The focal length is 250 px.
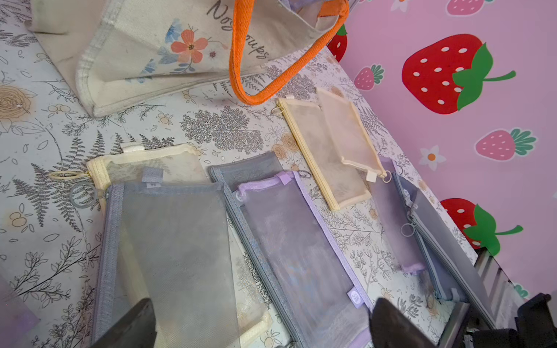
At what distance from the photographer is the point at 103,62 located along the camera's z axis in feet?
0.830

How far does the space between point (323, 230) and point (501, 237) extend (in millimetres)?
509

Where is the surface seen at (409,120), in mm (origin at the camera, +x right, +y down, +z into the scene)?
(355, -137, 688)

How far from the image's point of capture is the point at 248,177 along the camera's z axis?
35.8 cm

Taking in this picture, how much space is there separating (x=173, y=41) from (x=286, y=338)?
332 mm

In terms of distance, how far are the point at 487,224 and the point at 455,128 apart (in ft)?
0.747

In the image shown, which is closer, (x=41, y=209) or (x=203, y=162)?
(x=41, y=209)

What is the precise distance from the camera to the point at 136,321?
3.10 inches

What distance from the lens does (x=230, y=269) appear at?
280 millimetres

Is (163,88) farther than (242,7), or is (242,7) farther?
(163,88)

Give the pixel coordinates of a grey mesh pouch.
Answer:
[175, 243]

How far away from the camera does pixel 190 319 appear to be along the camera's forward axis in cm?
23.6

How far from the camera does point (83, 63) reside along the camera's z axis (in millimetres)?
246

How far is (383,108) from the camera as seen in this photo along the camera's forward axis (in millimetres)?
727

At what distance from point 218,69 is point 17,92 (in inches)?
8.69

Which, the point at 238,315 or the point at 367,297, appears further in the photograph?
the point at 367,297

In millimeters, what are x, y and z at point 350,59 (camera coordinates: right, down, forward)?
(222, -332, 769)

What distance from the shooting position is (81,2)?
260mm
